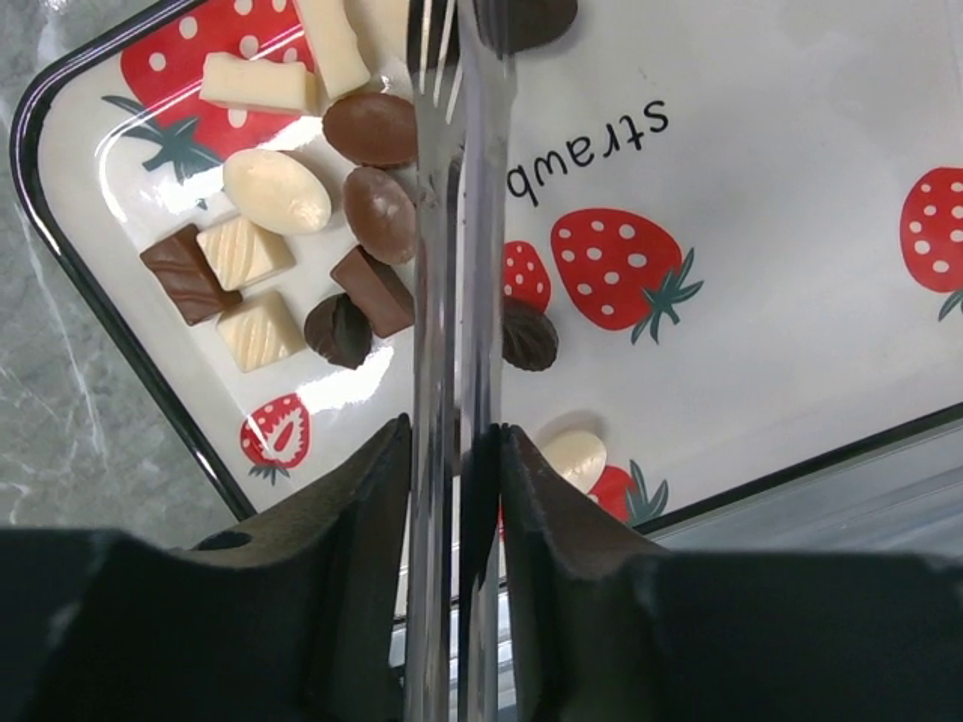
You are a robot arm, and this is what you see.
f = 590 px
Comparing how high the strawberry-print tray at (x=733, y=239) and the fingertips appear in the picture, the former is higher.
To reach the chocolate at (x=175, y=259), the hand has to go left.
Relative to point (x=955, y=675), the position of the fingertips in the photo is higher.
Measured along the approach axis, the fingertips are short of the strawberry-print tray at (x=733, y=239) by 107 mm.
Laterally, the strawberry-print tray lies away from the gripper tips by 105 mm to the right.
